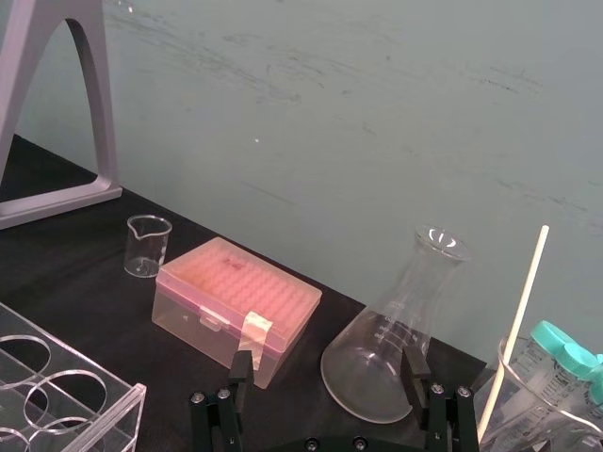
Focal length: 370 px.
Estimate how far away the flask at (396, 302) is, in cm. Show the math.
True span ≈ 15.3 cm
Edges: (354, 416), (424, 228)
Apparent span = √((424 - 354)² + (416 - 228)²) = 201 px
Depth = focal length · true span / apparent span = 370 · 15.3 / 201 = 28.2 cm
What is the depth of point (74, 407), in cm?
21.8
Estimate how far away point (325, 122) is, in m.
0.64
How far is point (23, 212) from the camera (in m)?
0.35
